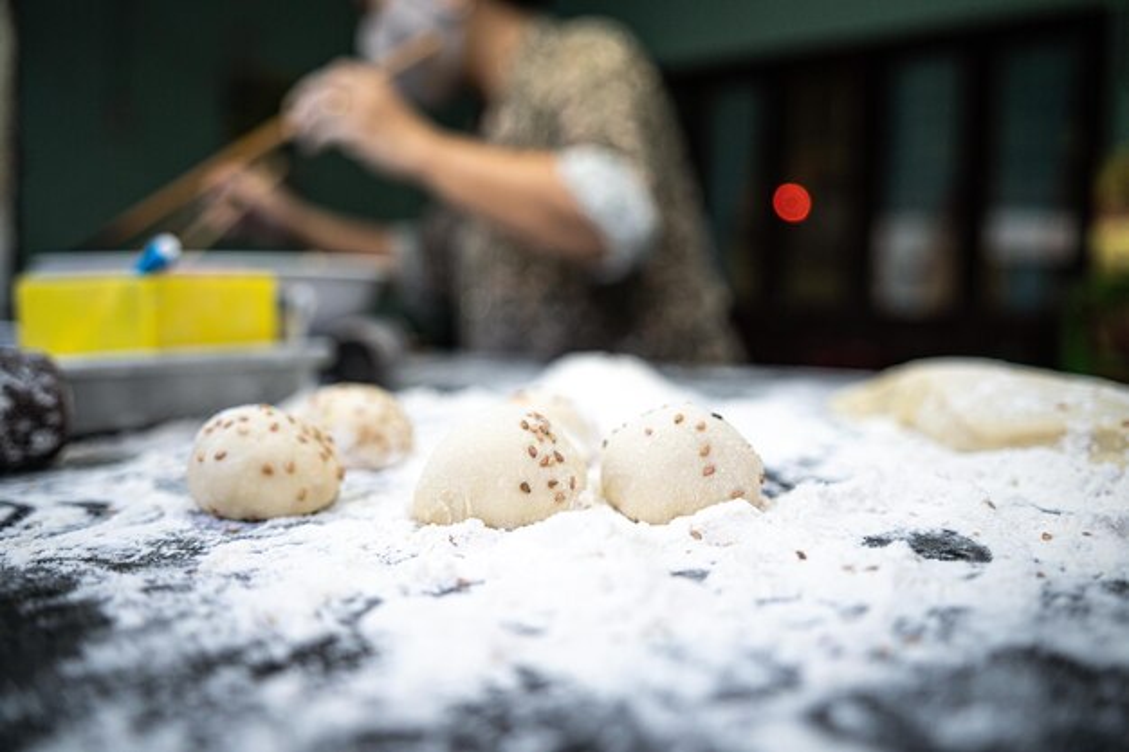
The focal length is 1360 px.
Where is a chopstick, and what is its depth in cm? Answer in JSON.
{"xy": [240, 152], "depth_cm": 145.5}
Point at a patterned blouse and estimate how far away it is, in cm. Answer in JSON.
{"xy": [569, 293], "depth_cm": 146.8}
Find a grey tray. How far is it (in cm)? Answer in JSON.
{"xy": [184, 385], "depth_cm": 101.2}
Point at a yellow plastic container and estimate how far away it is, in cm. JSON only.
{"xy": [145, 311], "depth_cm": 100.0}
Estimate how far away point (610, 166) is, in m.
1.35
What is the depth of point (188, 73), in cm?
197.2
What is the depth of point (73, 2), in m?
1.76
